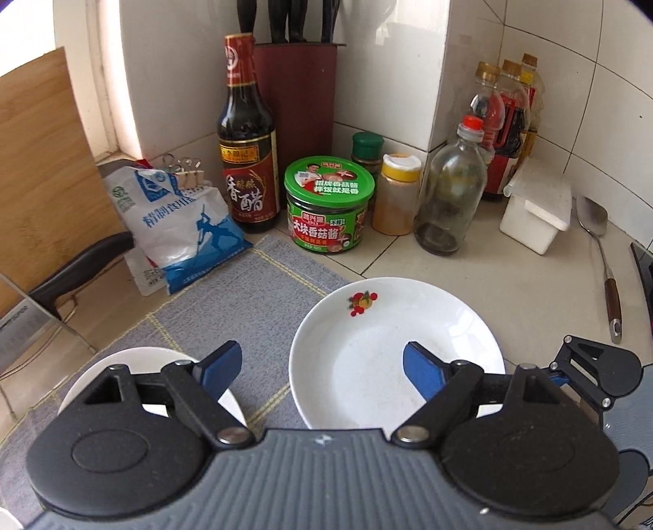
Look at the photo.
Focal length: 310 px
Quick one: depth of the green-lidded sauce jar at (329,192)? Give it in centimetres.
32.0cm
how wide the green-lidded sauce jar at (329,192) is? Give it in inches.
3.5in
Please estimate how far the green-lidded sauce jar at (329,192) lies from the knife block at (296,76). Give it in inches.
6.0in
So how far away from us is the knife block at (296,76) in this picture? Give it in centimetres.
30.8cm
